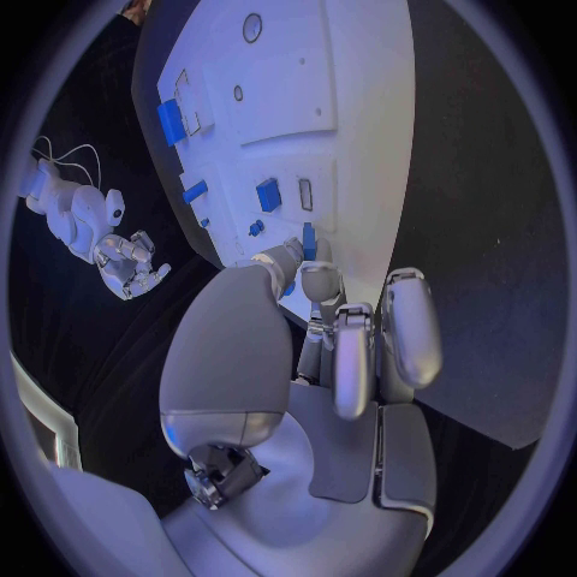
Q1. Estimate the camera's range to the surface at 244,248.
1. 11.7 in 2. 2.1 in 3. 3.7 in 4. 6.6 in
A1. 1

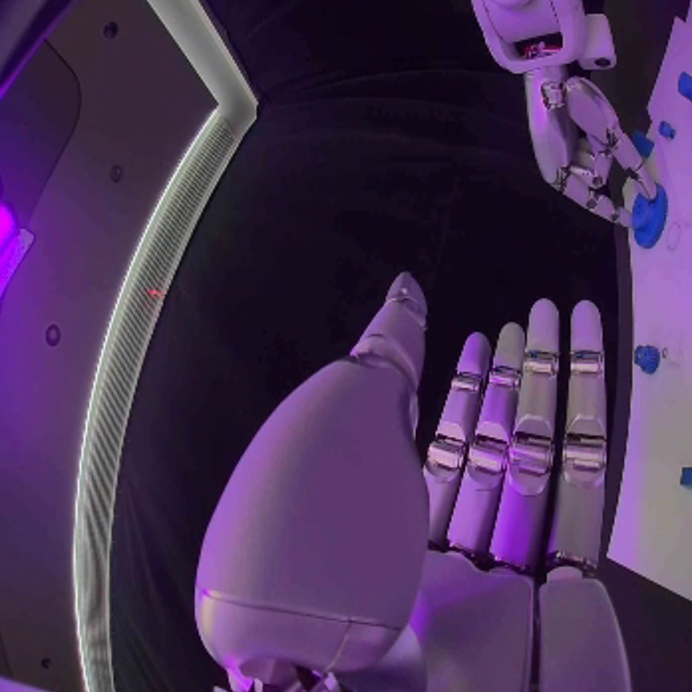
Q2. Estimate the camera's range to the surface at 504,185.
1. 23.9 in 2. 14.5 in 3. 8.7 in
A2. 1

